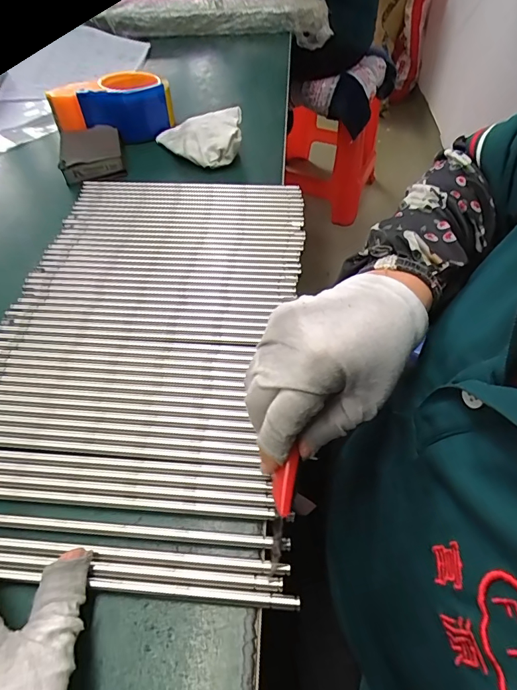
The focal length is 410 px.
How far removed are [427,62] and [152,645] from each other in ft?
7.70

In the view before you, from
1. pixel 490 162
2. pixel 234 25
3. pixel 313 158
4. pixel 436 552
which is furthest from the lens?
pixel 313 158

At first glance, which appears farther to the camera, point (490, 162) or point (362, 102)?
point (362, 102)

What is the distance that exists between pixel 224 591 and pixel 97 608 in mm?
71

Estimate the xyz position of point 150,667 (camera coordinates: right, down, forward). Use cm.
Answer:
(-5.5, 16.6, 21.2)

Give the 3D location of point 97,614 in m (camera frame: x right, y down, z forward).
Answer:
(-0.089, 0.148, 0.226)

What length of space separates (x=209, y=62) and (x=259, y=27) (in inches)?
6.08

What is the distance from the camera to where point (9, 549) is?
0.790 ft

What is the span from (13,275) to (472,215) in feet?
1.26

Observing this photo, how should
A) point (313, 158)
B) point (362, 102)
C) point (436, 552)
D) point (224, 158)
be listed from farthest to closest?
point (313, 158) > point (362, 102) > point (224, 158) > point (436, 552)

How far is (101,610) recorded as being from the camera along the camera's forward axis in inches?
8.94

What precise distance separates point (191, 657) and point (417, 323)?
216mm

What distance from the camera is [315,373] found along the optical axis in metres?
0.21

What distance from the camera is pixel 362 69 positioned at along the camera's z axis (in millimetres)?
1243

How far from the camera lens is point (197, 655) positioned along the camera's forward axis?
8.43 inches

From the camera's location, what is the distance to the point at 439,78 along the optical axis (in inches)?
74.06

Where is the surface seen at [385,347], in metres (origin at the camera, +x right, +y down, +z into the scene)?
(0.069, 0.002, 0.224)

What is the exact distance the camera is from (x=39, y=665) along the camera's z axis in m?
0.18

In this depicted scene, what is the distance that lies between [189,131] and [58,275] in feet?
0.76

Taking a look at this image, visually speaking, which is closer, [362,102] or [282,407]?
[282,407]

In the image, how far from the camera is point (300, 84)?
122.7 centimetres

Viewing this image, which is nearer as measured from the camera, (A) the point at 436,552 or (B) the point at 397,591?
(A) the point at 436,552

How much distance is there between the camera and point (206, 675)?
0.21 metres
